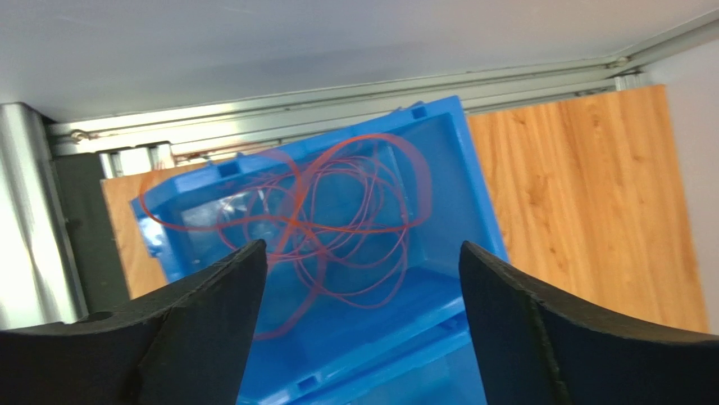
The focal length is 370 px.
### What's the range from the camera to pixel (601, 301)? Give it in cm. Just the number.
46.7

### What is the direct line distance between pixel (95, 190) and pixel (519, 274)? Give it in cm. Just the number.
33.1

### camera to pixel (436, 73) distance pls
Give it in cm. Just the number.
43.1

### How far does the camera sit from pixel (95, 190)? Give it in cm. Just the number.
29.8

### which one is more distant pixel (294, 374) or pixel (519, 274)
pixel (294, 374)

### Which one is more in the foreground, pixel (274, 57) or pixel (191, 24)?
pixel (191, 24)

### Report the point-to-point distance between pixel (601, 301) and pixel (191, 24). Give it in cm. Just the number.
53.3

